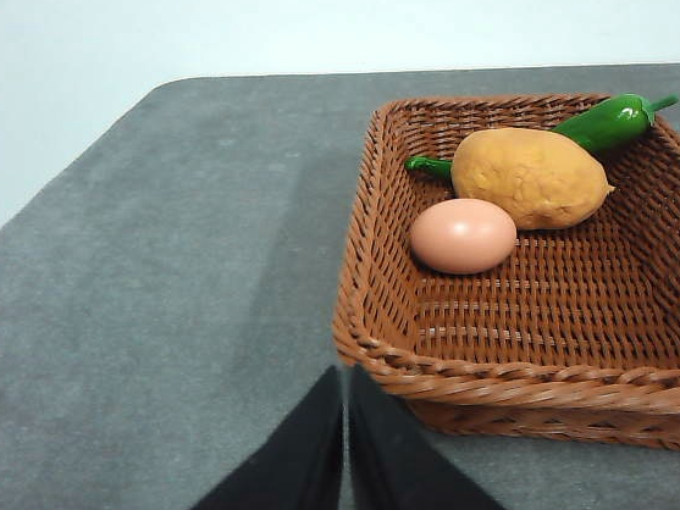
Is pixel column 148, row 158 nearer to the camera than pixel column 31, row 233, or the other way round?
pixel column 31, row 233
Is pixel column 270, row 294 nearer to the camera than pixel column 377, row 499, or the other way round?
pixel column 377, row 499
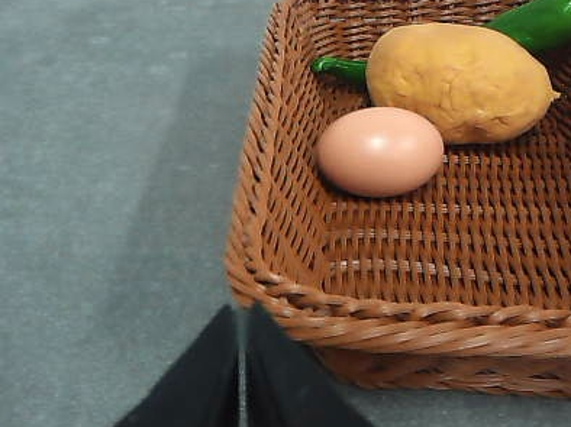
Is pixel column 260, row 138 nearer to the camera than pixel column 278, row 401, or the other way round?
pixel column 278, row 401
Is pixel column 247, row 307 nearer to the camera than pixel column 352, row 248, or the other way round?
pixel column 247, row 307
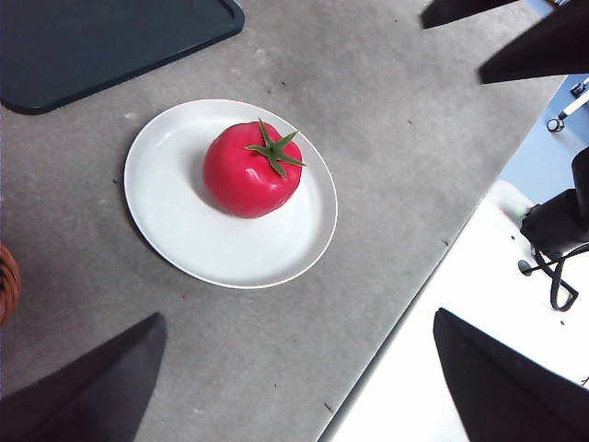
Is pixel column 180, row 41 nearer to the camera than pixel column 421, row 149, or the other way round?
pixel column 180, row 41
Is pixel column 510, row 259 nearer to the camera than pixel column 39, row 17, or the other way round?
pixel column 39, row 17
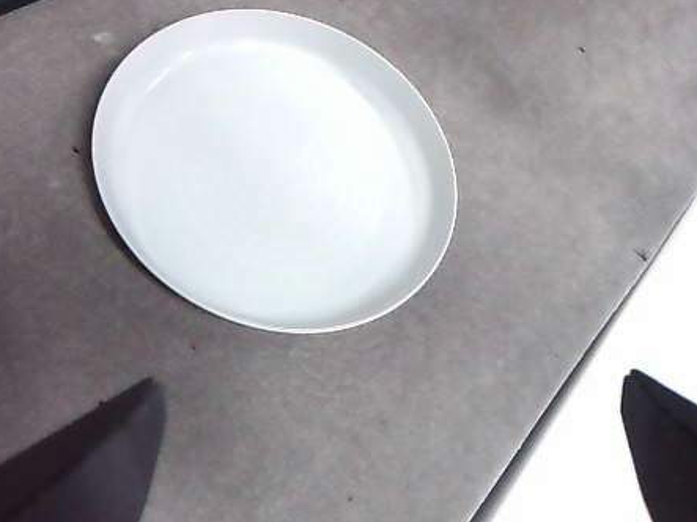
Is pixel column 254, row 263 nearer to the camera than pixel column 612, row 312, or the other way round?
pixel column 254, row 263
